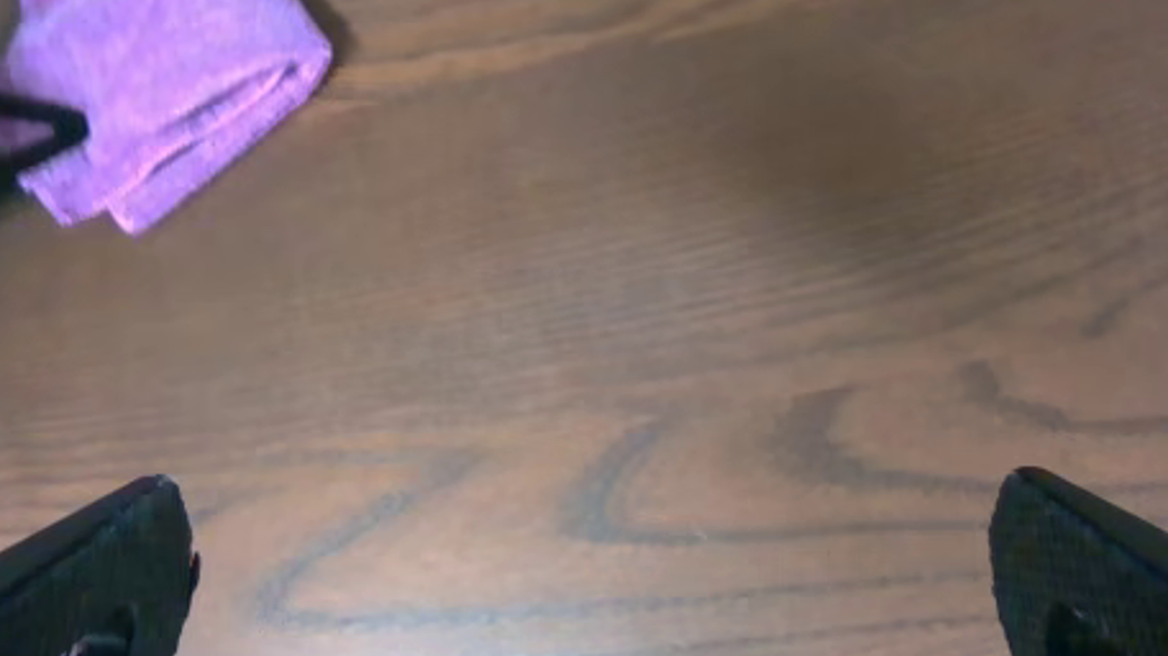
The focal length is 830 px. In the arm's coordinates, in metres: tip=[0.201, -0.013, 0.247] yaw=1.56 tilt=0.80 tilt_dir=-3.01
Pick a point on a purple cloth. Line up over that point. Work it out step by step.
Purple cloth: pixel (170, 42)
Where the gripper would land: (664, 544)
Offset right in the image ≈ -0.231 m
Offset up in the image ≈ 0.226 m
Image right, in the arm's axes = (cos(yaw), sin(yaw)) = (cos(1.56), sin(1.56)) = (0.011, 1.000)
Image up, in the arm's axes = (-sin(yaw), cos(yaw)) = (-1.000, 0.011)
Move = offset right × image right + offset up × image up = -0.231 × (0.011, 1.000) + 0.226 × (-1.000, 0.011) = (-0.229, -0.229) m
Goal = tip + move = (0.201, -0.013) + (-0.229, -0.229) = (-0.028, -0.242) m
Distance to move = √((-0.229)² + (-0.229)²) = 0.324 m
Already lined up (within 0.02 m)? 0.324 ≥ 0.02, so no
